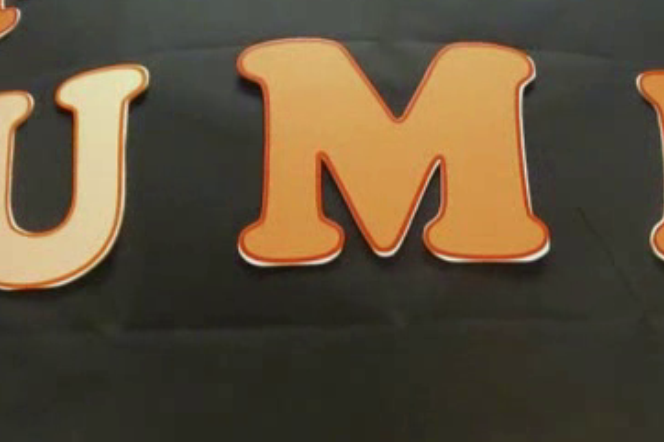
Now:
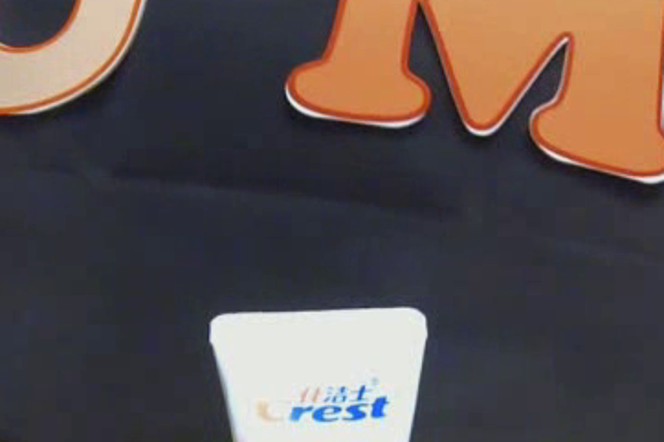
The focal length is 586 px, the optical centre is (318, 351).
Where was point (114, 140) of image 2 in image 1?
[119, 302]
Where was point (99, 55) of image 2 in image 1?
[99, 237]
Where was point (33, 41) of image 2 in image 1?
[46, 226]
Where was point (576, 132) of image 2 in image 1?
[461, 235]
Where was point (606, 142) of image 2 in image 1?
[487, 237]
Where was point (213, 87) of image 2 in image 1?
[184, 253]
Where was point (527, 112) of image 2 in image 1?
[419, 229]
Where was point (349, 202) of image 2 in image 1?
[300, 326]
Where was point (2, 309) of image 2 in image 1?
[55, 438]
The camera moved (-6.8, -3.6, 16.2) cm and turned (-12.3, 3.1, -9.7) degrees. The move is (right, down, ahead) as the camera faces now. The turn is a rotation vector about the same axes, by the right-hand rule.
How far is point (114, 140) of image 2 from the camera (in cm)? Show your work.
In image 1: (119, 302)
Lens distortion: too large to triangulate
Estimated depth ≈ 49.2 cm
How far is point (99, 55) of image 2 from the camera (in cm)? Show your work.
In image 1: (99, 237)
Lens distortion: too large to triangulate
Estimated depth ≈ 46.3 cm
